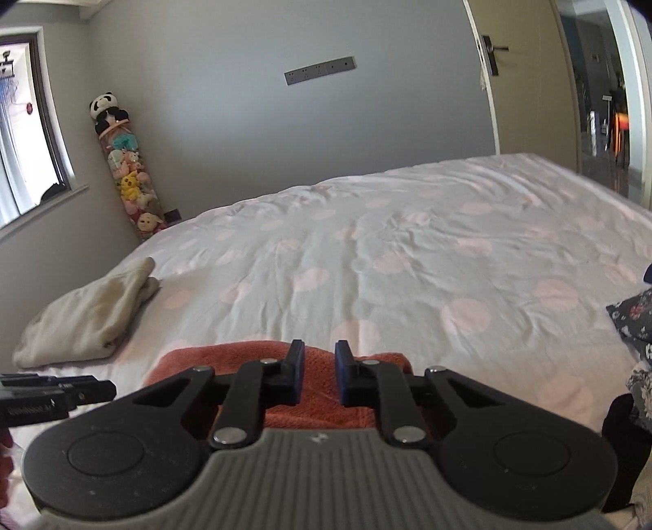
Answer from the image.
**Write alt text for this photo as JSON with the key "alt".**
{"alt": "A gripper facing a bed with a pale spotted sheet, folded cloths on top, and a panda plush in the corner by the window."}

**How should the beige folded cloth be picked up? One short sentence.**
Grip it through all its layers and lift it slowly so it stays folded.

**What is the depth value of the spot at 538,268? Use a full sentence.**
Measured from the camera, the spot at 538,268 is 391 millimeters away.

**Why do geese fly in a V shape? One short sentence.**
Flying in a V lets each goose save energy by using the lift from the bird ahead.

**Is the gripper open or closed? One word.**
Open

